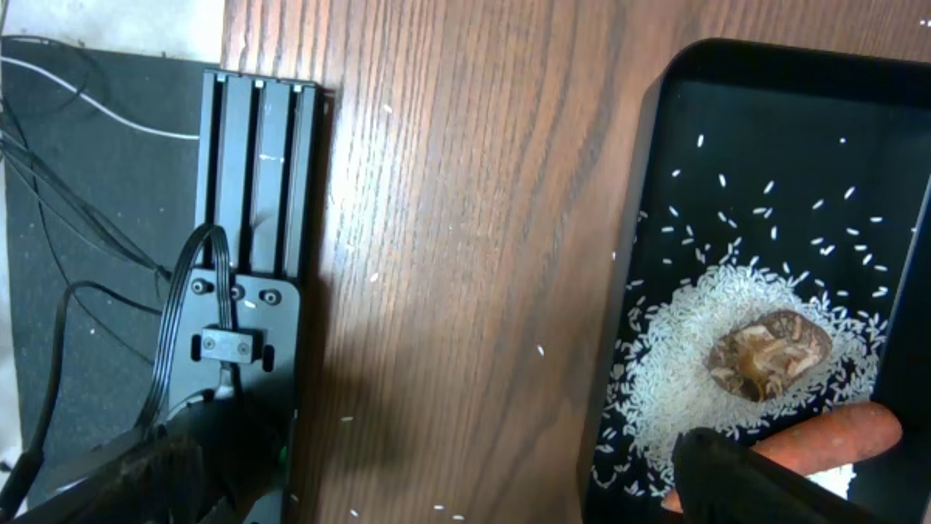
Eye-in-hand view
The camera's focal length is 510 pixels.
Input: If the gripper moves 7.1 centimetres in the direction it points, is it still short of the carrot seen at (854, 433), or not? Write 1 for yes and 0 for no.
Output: 1
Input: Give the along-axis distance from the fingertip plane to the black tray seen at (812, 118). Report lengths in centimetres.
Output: 21.3 centimetres.
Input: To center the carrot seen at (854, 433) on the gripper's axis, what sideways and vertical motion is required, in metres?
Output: Move the gripper 0.232 metres to the right and 0.126 metres down.
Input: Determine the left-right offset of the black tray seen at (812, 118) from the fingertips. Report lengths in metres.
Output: It comes to 0.204 metres to the right.
